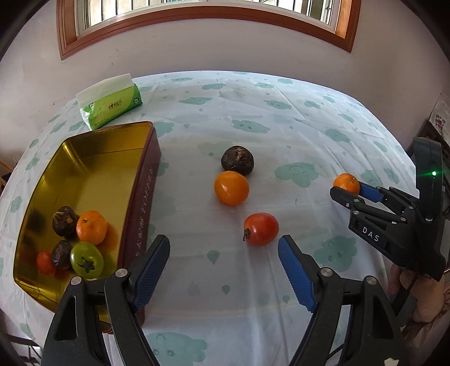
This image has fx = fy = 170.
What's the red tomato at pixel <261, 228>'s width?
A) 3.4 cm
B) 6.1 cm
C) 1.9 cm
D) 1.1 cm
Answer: A
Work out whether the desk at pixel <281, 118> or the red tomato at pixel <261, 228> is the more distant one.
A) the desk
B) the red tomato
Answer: A
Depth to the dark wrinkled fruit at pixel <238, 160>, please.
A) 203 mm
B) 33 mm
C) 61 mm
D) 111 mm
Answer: A
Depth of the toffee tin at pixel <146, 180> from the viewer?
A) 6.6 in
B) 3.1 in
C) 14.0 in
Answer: A
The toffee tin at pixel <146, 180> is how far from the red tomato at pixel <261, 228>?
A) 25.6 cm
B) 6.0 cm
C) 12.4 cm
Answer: C
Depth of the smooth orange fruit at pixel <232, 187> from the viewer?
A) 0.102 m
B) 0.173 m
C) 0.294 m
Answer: B
